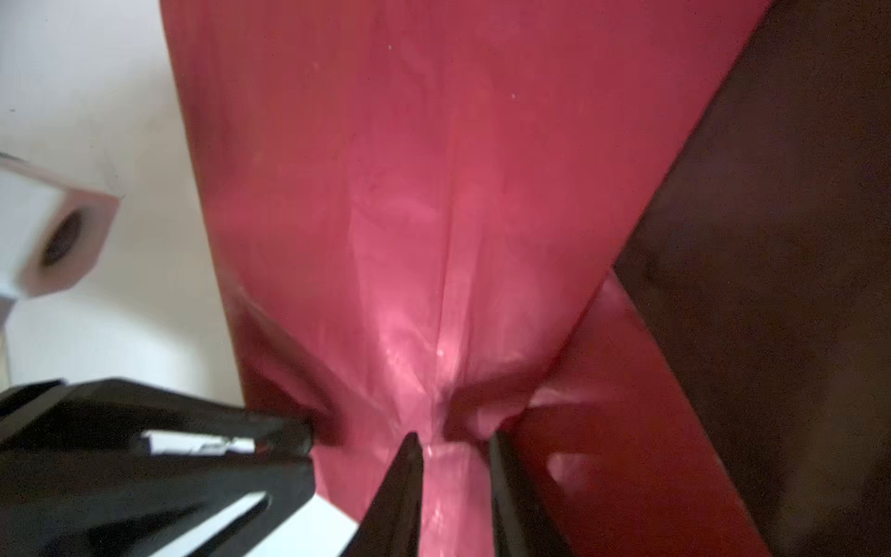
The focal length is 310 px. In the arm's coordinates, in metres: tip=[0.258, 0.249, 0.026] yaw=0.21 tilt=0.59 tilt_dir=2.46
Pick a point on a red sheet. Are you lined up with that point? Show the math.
Red sheet: at (435, 193)
Where the gripper would land: (465, 429)
Offset right in the image ≈ -0.002 m
Offset up in the image ≈ 0.072 m
Image right, in the arm's axes = (cos(yaw), sin(yaw)) = (cos(0.21), sin(0.21)) = (0.978, 0.208)
Image up, in the arm's axes = (-sin(yaw), cos(yaw)) = (-0.208, 0.978)
Move = offset right · image right + offset up · image up = -0.002 · (0.978, 0.208) + 0.072 · (-0.208, 0.978) = (-0.017, 0.070) m
Goal = tip + move = (0.258, 0.249) + (-0.017, 0.070) = (0.241, 0.319) m
Length of the move = √((-0.017)² + 0.070²) = 0.072 m
Lined up (within 0.02 m)? 0.072 ≥ 0.02, so no
